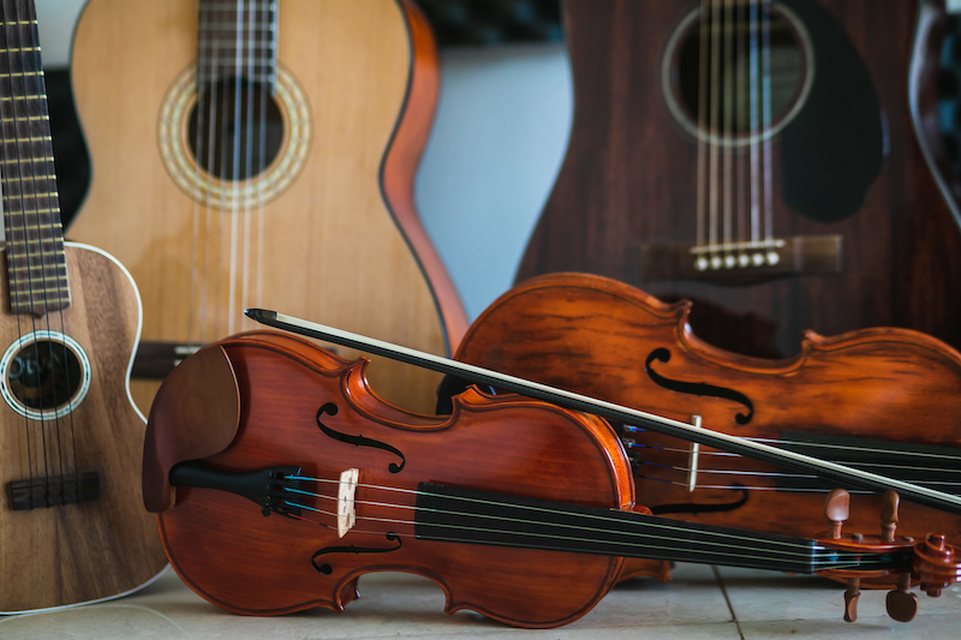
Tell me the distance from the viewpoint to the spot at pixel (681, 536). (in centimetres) About 70.2 centimeters from the camera.
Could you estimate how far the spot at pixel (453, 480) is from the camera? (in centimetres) Approximately 74.0 centimeters.
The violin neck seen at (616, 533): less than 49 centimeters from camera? No
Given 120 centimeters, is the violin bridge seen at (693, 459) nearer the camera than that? Yes
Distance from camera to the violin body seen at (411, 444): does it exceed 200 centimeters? No
